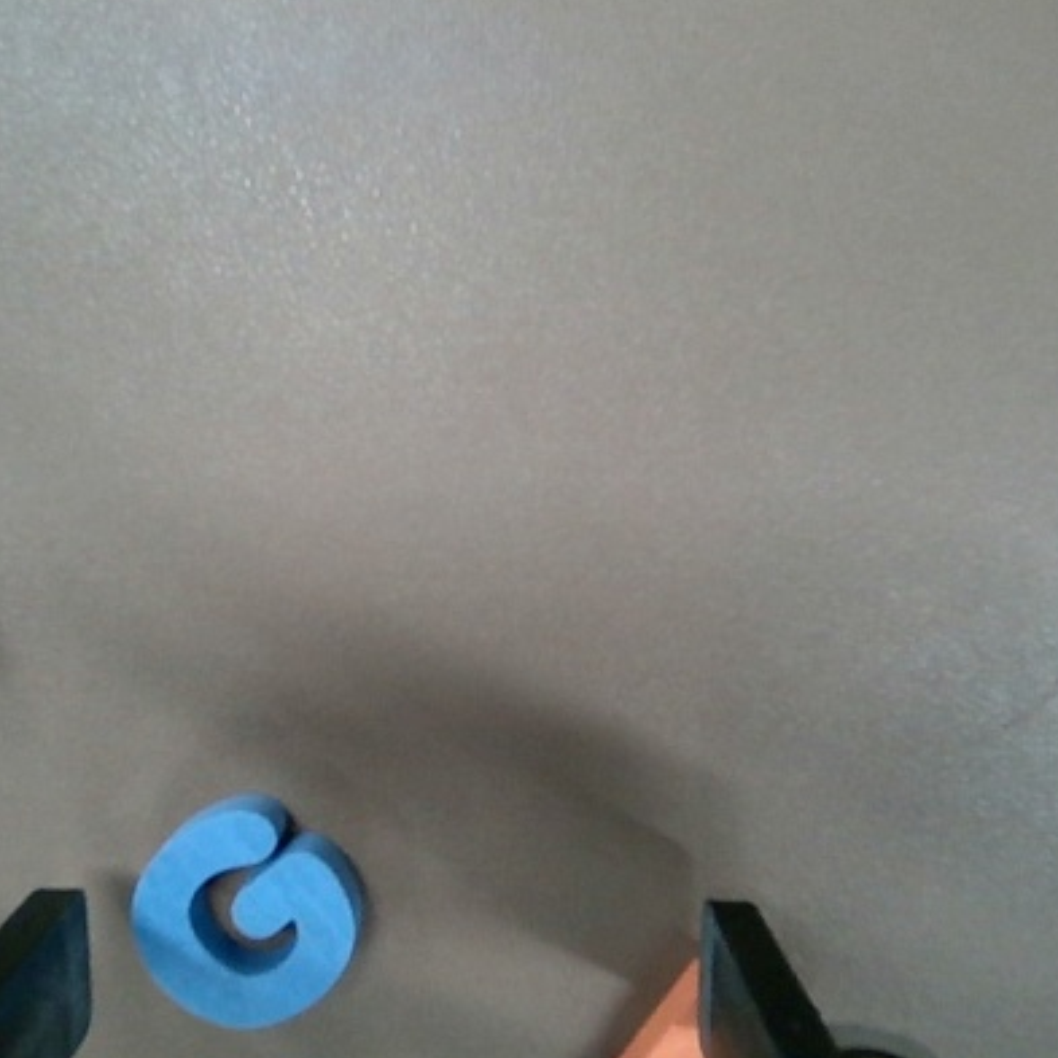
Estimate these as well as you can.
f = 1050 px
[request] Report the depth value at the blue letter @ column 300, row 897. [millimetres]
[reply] I'd say 149 mm.
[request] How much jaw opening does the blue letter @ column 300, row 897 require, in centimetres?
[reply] Around 3.2 cm, I'd say.
